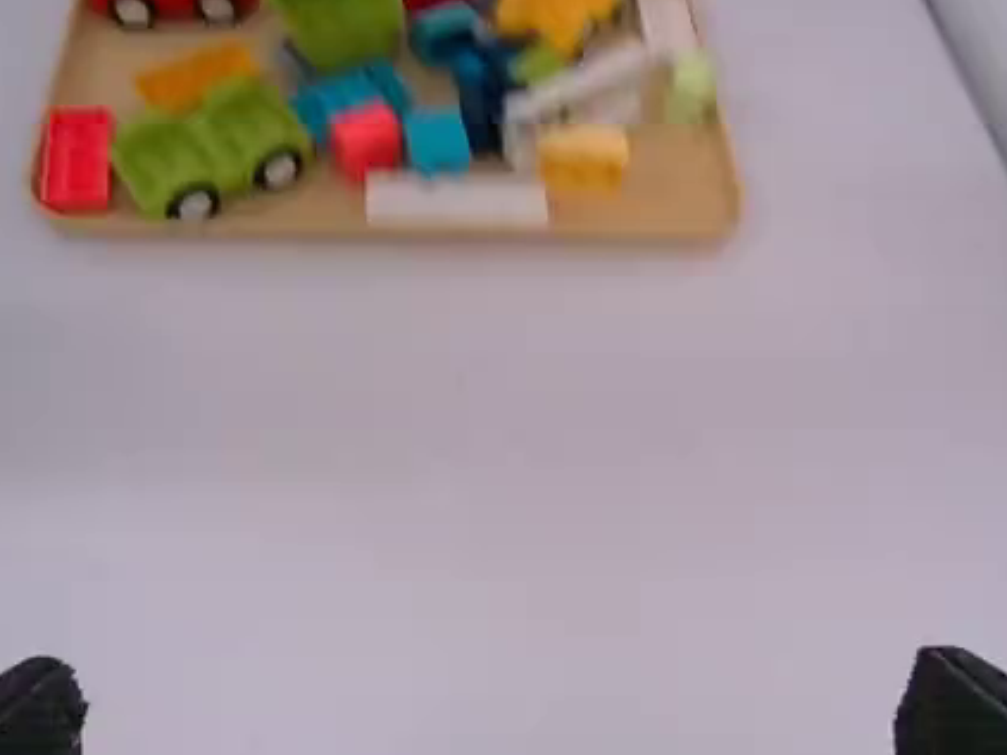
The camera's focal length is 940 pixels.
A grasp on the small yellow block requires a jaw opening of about 1.9 inches.
